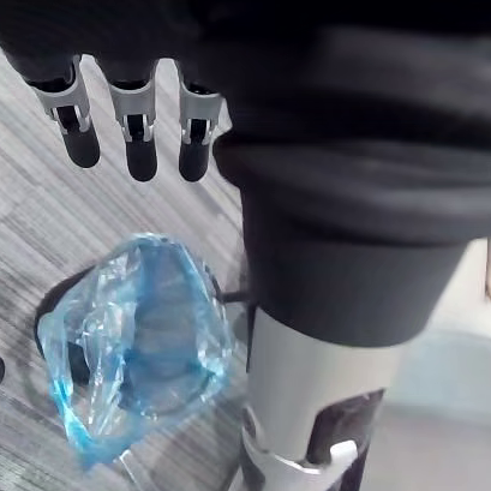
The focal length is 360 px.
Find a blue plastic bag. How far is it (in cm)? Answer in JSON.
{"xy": [172, 352], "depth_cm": 53.6}
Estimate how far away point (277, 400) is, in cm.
7.9
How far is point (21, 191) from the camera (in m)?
0.61
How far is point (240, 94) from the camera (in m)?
0.06
